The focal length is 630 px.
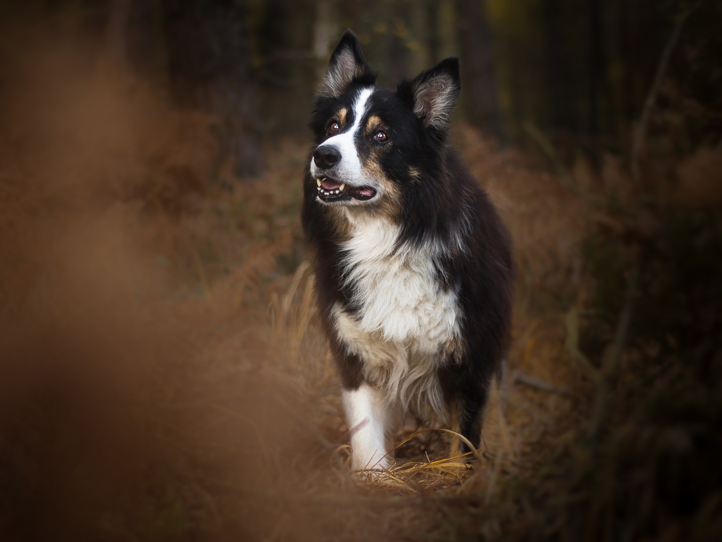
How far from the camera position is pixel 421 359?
3.54 meters

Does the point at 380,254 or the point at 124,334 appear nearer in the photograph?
the point at 124,334

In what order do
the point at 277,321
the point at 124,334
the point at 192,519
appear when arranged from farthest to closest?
the point at 277,321
the point at 124,334
the point at 192,519

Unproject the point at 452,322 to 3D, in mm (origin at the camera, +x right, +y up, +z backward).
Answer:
(482, -276, -3391)

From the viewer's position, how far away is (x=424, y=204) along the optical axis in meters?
3.67

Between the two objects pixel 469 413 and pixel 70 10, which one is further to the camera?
pixel 70 10

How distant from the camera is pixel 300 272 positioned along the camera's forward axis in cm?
477

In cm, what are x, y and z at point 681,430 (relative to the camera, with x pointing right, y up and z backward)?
(89, -44, -182)

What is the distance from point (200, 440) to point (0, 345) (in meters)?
1.09

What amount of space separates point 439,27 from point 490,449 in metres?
21.0

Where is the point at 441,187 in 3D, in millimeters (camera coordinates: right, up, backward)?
(465, 487, -3705)

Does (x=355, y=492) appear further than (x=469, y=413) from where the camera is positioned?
No

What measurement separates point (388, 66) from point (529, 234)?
27.8ft

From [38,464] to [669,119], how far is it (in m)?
3.22

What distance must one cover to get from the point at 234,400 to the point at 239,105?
4.56 m

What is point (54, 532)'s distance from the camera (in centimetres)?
245

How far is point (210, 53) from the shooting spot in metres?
6.71

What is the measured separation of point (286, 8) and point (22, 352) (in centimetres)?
1389

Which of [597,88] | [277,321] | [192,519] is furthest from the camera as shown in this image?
[597,88]

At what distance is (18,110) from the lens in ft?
18.0

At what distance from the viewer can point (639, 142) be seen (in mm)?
2922

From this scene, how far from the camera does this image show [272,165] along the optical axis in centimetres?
779

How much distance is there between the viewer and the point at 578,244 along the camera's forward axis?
434 centimetres
